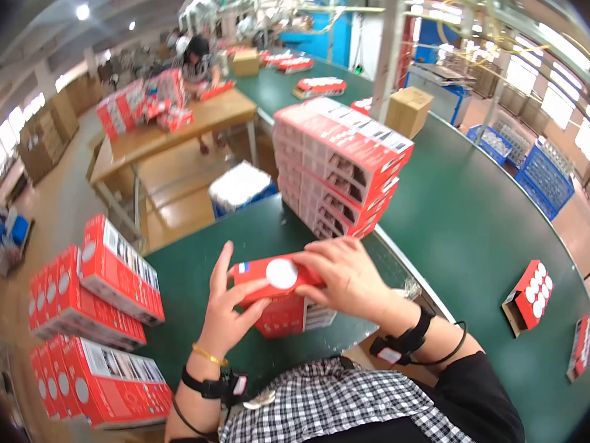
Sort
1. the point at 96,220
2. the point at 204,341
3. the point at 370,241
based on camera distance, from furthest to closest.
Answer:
the point at 370,241 → the point at 96,220 → the point at 204,341

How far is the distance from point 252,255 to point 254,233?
7.5 cm

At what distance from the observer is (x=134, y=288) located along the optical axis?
0.462 meters

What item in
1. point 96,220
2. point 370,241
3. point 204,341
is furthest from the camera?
point 370,241

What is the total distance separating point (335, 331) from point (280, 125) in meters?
0.567

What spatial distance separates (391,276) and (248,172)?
3.086 ft

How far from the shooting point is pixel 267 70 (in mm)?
2090

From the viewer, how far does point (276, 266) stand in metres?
0.338

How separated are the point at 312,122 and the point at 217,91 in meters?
1.500

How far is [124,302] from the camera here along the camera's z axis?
0.411m

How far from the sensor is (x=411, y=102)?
1019mm

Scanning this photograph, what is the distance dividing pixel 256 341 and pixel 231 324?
355 mm

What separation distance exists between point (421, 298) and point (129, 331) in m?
0.882

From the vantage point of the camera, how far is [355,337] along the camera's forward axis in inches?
21.43

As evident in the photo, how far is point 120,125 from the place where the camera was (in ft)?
4.426

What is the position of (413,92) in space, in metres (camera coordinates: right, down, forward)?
(0.723, -0.793, 1.083)

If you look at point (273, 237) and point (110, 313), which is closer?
point (110, 313)

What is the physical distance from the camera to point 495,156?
5.736 feet

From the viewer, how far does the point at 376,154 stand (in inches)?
17.12

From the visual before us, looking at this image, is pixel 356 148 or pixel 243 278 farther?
pixel 356 148

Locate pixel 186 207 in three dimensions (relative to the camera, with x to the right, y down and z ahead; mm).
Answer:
(-1013, -128, 1951)

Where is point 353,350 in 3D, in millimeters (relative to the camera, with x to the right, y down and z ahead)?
(154, 342, 519)
